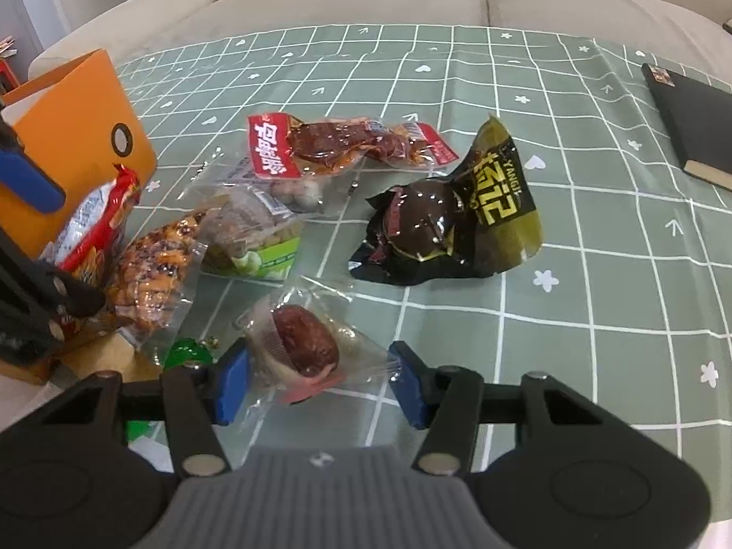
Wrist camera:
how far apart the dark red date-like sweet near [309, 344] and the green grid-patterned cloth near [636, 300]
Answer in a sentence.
The dark red date-like sweet near [309, 344] and the green grid-patterned cloth near [636, 300] are 16.4 cm apart.

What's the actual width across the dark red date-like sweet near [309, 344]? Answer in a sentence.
The real width of the dark red date-like sweet near [309, 344] is roughly 1.6 cm.

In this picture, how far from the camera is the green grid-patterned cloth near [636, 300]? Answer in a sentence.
Relative to the camera, the green grid-patterned cloth near [636, 300] sits at a depth of 15.6 cm.

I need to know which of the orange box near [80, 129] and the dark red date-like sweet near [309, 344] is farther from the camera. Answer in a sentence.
Comparing how far the orange box near [80, 129] and the dark red date-like sweet near [309, 344] are from the camera, the farther is the orange box.

